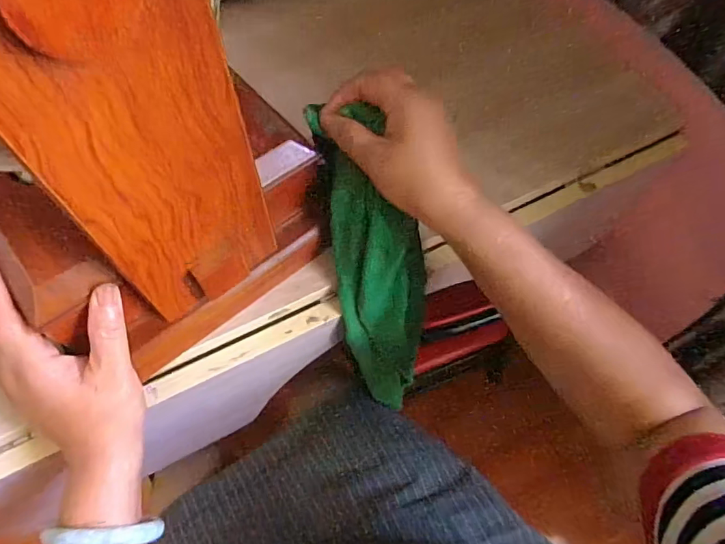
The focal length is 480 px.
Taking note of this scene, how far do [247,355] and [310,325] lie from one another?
58 millimetres

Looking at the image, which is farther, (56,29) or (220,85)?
(220,85)

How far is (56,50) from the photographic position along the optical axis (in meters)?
0.171

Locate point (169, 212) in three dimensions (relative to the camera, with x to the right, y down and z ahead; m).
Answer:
(-0.114, -0.036, 0.287)

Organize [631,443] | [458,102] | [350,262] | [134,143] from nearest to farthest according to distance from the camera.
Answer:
[134,143] < [631,443] < [350,262] < [458,102]

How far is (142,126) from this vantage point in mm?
235

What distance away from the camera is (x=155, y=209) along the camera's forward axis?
0.278 m

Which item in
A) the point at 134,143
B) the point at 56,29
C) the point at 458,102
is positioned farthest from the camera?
the point at 458,102

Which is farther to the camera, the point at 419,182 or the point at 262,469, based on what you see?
the point at 262,469

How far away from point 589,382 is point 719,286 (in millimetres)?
355

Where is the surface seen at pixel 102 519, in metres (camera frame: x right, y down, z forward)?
(-0.168, 0.160, 0.312)

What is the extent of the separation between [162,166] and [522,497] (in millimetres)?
790

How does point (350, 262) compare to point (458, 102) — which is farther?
point (458, 102)

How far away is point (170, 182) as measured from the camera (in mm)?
273

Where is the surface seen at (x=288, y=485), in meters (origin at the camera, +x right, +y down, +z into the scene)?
(-0.087, 0.251, 0.569)

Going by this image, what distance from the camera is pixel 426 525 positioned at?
1.643ft

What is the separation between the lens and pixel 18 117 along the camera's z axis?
0.191m

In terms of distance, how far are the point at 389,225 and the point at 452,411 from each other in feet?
2.120

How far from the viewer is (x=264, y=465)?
22.97 inches

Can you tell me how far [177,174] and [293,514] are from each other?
436 mm

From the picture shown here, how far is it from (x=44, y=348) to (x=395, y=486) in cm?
37.7

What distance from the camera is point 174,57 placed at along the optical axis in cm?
22.0

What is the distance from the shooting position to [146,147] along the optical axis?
9.66 inches
